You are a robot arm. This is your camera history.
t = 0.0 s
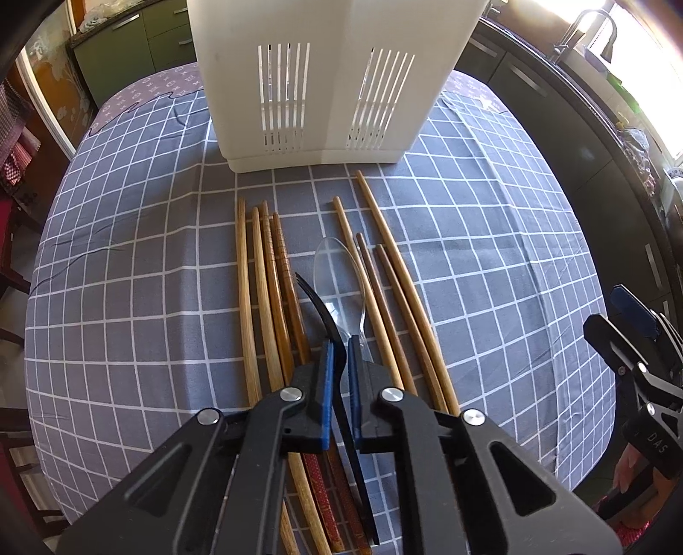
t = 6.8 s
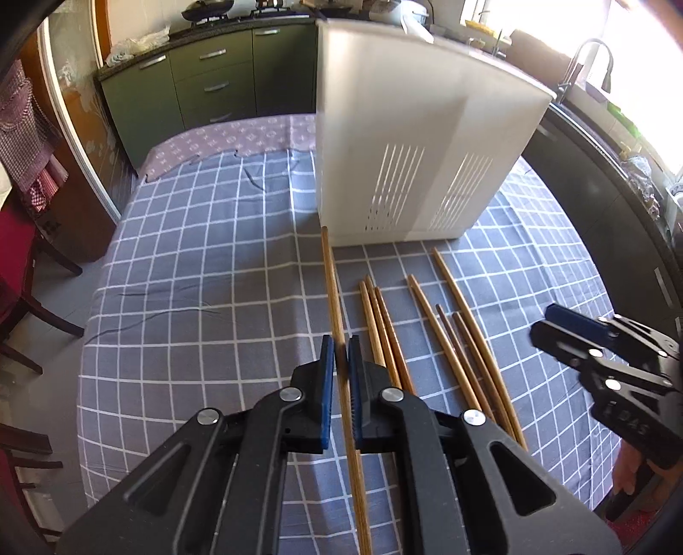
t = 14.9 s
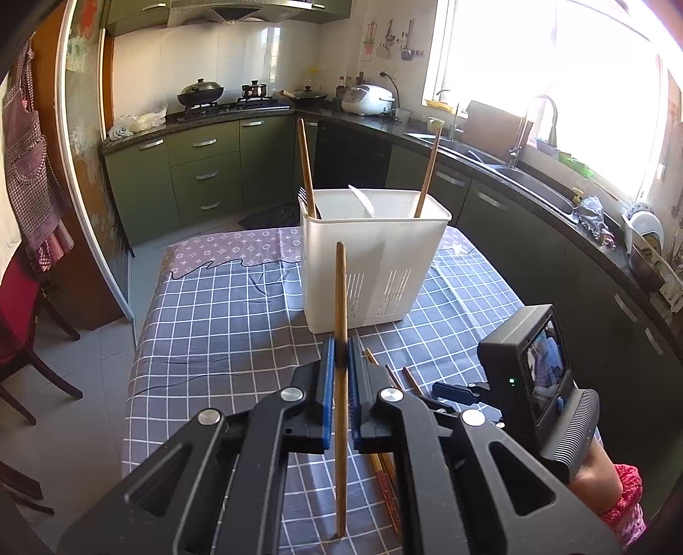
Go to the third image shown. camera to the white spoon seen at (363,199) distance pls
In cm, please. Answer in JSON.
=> {"value_cm": 25.2}
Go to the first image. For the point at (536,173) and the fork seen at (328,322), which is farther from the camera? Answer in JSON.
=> {"value": "point at (536,173)"}
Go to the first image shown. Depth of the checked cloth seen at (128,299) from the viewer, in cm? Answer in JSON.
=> {"value_cm": 12.7}
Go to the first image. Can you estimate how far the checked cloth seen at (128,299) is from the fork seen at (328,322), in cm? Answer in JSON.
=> {"value_cm": 13.0}
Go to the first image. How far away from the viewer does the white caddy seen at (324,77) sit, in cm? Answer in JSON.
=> {"value_cm": 10.4}
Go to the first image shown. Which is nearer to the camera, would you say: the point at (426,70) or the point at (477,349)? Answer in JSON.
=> {"value": "point at (426,70)"}
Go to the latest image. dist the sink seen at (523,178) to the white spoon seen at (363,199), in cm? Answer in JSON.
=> {"value_cm": 112.0}
